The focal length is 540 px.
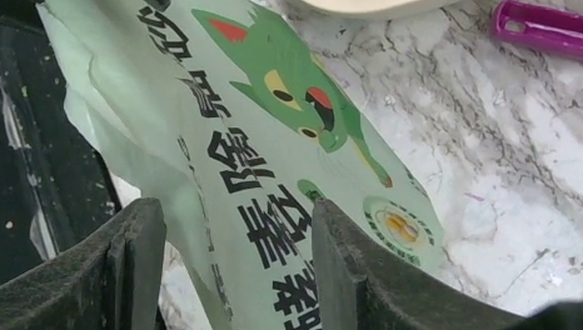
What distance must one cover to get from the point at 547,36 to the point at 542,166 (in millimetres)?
80

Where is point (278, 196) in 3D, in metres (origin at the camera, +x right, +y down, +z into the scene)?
(-0.005, 0.011, 0.184)

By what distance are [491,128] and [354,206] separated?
0.537 ft

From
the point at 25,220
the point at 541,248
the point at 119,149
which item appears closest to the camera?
the point at 119,149

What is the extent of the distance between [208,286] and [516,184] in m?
0.254

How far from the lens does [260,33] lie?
27.3 cm

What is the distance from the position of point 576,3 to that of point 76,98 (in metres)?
0.327

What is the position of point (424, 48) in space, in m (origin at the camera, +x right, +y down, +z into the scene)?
(0.090, -0.080, 0.372)

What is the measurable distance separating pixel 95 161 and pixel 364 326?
1.282ft

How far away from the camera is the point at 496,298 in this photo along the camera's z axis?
0.341 metres

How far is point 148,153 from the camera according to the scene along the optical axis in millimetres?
141

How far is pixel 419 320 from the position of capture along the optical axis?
0.069 metres

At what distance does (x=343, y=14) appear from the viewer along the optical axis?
307 millimetres

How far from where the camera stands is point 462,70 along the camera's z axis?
1.193 feet

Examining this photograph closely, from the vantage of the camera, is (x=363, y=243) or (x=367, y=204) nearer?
(x=363, y=243)

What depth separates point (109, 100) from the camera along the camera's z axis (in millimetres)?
144

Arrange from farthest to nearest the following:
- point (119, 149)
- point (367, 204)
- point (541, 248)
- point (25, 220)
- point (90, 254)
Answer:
point (25, 220) → point (541, 248) → point (367, 204) → point (119, 149) → point (90, 254)

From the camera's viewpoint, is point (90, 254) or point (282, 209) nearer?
point (90, 254)

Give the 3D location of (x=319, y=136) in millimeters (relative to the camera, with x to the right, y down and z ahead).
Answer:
(13, -14, 259)

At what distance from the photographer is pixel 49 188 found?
0.435 metres

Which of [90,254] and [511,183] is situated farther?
[511,183]

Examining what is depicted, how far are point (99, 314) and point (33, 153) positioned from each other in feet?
1.320

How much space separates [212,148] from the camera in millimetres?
167
